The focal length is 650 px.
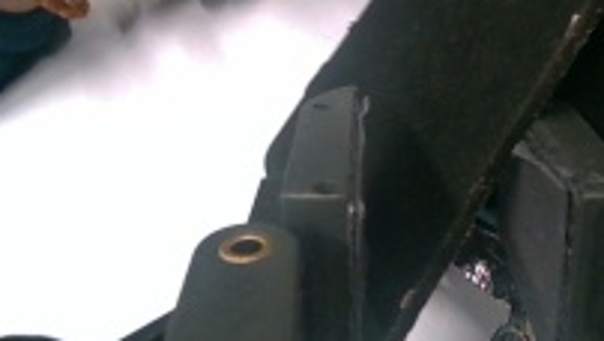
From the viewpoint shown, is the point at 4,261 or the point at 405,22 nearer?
the point at 405,22

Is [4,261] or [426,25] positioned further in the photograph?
[4,261]

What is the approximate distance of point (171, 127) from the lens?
22.4cm

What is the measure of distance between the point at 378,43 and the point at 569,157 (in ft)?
0.13

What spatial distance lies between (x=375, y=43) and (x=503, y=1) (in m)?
0.02

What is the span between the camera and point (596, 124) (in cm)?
8.6

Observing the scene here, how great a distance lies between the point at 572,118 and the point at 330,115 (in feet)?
0.11

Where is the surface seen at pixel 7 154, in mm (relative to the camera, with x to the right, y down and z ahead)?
(-113, -7, 267)

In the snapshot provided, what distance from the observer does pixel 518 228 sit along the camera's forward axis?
0.279 feet

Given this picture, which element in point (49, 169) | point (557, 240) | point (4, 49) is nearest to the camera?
point (557, 240)

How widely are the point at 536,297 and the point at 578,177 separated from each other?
0.02 metres

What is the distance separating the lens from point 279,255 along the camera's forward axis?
0.229 ft

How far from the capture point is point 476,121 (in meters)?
0.09

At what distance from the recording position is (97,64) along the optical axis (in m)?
0.27

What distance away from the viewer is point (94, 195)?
0.735 feet

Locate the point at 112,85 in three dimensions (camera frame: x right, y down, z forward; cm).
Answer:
(-7.2, -3.3, 25.8)

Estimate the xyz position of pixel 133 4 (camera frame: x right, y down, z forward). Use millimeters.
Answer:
(-73, -73, 288)

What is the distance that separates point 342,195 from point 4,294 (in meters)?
0.18

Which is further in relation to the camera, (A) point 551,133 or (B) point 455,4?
(B) point 455,4

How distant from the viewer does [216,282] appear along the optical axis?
0.07m

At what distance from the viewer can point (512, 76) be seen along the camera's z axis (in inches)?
3.22

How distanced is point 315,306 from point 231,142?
13.1cm

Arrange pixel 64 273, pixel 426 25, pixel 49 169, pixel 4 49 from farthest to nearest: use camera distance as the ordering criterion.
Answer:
1. pixel 4 49
2. pixel 49 169
3. pixel 64 273
4. pixel 426 25
